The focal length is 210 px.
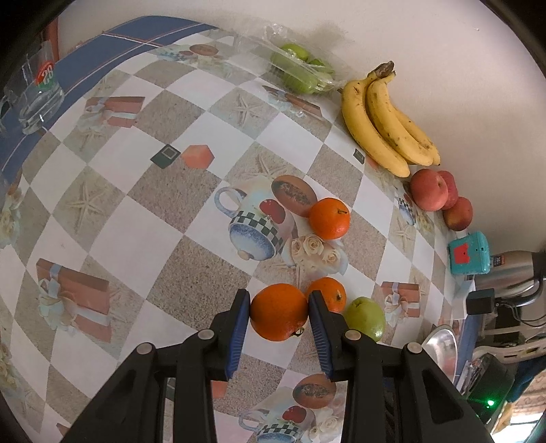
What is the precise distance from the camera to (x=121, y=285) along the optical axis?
13.0 centimetres

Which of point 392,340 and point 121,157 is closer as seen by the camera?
point 121,157

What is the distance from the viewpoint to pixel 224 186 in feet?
0.60

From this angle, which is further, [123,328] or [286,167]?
[286,167]

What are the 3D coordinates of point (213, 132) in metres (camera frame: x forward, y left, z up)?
(0.190, 0.066, 0.112)

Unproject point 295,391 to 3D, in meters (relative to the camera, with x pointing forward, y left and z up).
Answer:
(0.161, -0.018, -0.143)

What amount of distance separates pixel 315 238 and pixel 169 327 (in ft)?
0.51

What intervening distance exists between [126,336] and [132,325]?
0.037ft

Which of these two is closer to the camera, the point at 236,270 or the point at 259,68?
the point at 236,270

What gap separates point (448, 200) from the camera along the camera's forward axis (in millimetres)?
303

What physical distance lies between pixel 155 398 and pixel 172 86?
11.25 inches

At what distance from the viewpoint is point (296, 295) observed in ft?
0.38

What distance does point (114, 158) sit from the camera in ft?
0.48

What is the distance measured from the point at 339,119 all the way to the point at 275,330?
0.31 meters

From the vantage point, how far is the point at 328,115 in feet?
0.90

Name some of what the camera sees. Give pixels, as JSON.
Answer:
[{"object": "glass", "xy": [39, 92]}]

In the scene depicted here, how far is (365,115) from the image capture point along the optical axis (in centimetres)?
24.5

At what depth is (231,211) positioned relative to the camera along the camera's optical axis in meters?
0.18
